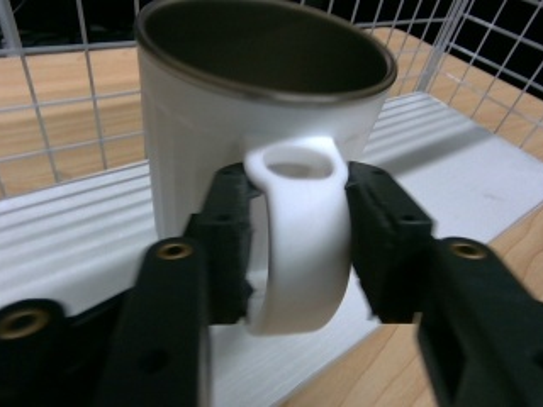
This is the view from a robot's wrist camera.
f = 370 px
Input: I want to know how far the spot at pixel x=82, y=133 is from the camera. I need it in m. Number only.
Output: 0.259
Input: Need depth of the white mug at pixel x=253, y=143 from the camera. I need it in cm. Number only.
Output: 9.4
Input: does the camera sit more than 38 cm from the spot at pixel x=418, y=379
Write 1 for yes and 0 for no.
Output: 0
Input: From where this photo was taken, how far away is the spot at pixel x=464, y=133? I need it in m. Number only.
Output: 0.326
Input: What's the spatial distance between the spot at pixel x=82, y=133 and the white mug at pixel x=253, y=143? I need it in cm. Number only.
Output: 21.2
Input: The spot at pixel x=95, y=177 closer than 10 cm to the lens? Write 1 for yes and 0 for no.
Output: 0
